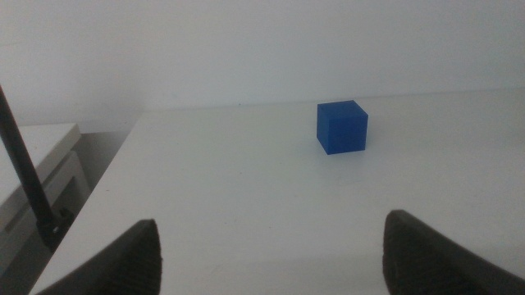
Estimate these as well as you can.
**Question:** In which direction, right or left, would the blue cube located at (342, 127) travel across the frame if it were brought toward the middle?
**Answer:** left

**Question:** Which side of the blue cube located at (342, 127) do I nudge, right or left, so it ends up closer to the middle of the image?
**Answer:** right

